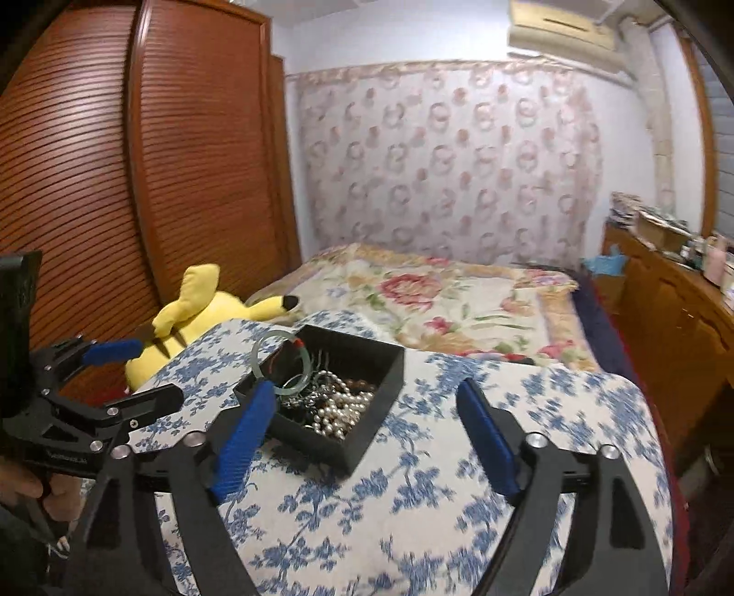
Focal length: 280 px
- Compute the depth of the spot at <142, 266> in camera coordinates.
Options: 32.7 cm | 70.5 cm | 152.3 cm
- 70.5 cm
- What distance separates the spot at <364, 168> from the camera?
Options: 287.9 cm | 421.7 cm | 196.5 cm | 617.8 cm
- 196.5 cm
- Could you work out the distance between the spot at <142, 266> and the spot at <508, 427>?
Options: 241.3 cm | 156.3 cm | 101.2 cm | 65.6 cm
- 101.2 cm
